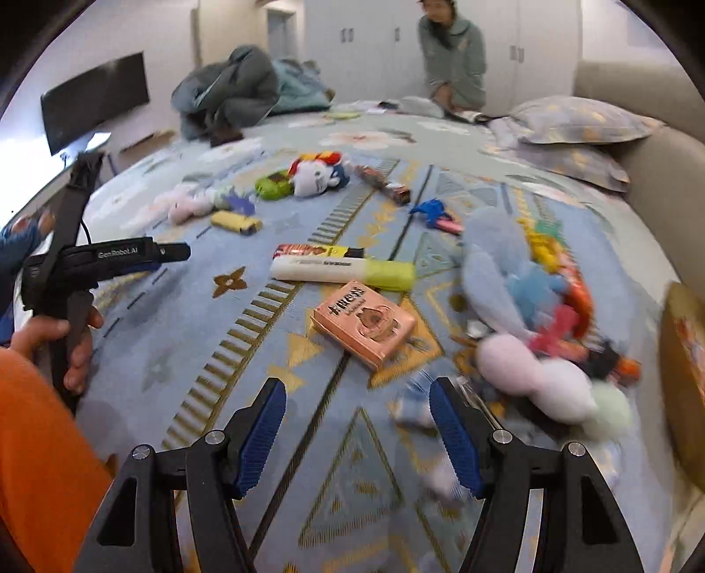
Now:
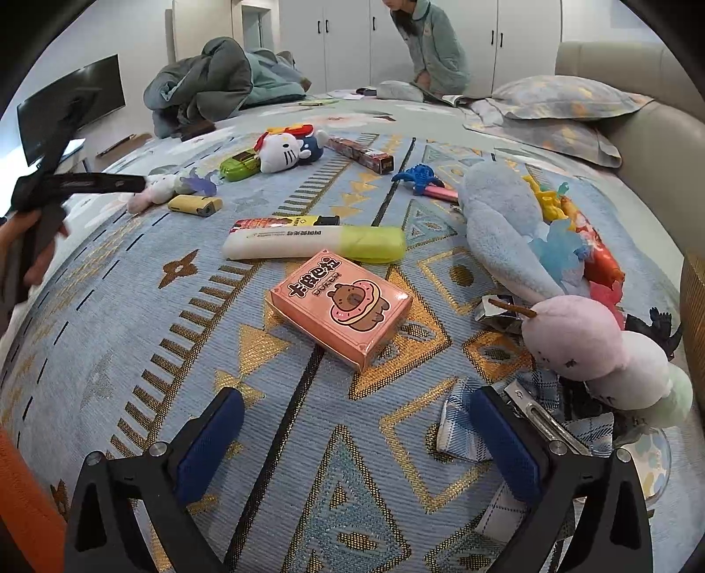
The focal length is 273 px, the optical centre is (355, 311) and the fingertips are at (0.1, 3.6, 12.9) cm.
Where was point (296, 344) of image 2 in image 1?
[330, 348]
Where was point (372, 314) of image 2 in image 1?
[387, 331]
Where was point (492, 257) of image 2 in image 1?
[476, 295]
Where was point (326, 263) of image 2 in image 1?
[355, 291]
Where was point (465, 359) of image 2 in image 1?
[454, 366]
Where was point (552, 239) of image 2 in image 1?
[530, 279]
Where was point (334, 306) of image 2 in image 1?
[360, 324]
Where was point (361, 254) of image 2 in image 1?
[380, 283]
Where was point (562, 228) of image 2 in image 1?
[541, 269]
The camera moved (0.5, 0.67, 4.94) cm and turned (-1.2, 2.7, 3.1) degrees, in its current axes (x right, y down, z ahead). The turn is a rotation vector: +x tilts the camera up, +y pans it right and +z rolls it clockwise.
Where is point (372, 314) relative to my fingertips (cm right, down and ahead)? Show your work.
Match in image 1: (387, 331)
Lens distortion: small
Corrected for the turn = (387, 331) rotated by (1.2, -2.7, -3.1) degrees = (375, 324)
Disparity in y = 324 - 314 = 10 px
Pixels from centre = 324 - 311 = 13 px
Depth = (focal length * move down - pixels from centre * move ahead) / disparity = (273 * 0.67 - 13 * 4.94) / 10 = (182.91 - 64.22) / 10 = 118.69 / 10 = 11.9 cm
Right of the camera = (x - centre x) * depth / focal length = (372 - 355) * 11.9 / 273 = 0.7 cm
Down from the camera = (y - centre y) * depth / focal length = (314 - 311) * 11.9 / 273 = 0.1 cm
Offset = (right, down, depth) - fingertips = (0.7, 0.1, 11.9) - (0.1, 3.6, 12.9) = (0.6, -3.5, -1.0) cm
Is that point where the fingertips would close? no
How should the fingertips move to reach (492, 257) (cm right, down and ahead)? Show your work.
Match in image 1: (476, 295)
Lens distortion: too large to triangulate
Depth by eye ≈ 12.0 cm
Right of the camera ≈ 6.7 cm
Down from the camera ≈ -2.7 cm
Offset = (right, down, depth) - fingertips = (6.7, -2.7, 12.0) - (0.1, 3.6, 12.9) = (6.6, -6.3, -0.9) cm
Is that point where the fingertips would close? no
